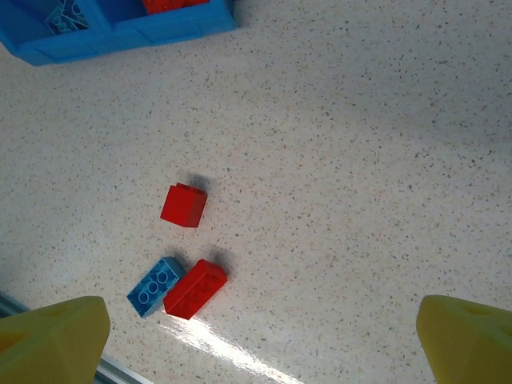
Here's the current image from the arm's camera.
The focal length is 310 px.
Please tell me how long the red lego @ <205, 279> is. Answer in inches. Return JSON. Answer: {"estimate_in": 2.7}
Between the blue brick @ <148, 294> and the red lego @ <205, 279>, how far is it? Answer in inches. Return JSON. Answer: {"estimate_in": 2.9}
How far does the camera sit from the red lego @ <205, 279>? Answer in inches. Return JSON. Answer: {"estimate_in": 12.5}
